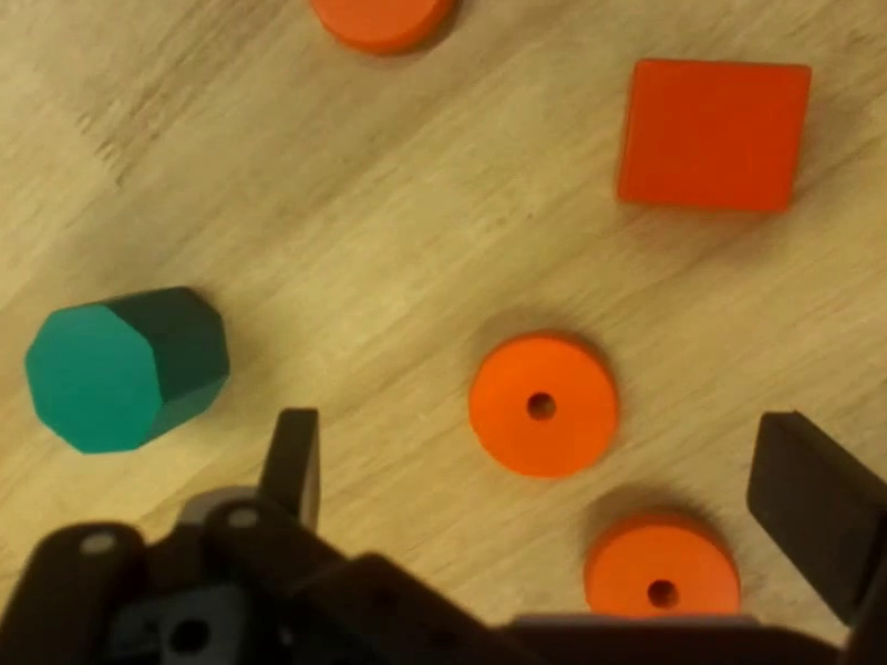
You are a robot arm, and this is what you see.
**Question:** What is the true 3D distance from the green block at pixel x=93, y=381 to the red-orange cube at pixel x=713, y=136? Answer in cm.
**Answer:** Roughly 15.1 centimetres in a straight line.

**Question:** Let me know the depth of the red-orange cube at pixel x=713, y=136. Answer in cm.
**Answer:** Depth: 16.1 centimetres.

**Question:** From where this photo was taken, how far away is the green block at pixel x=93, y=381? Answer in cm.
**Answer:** The camera is 20.0 centimetres from the green block at pixel x=93, y=381.

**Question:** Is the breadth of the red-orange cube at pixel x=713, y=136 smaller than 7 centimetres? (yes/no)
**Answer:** Yes

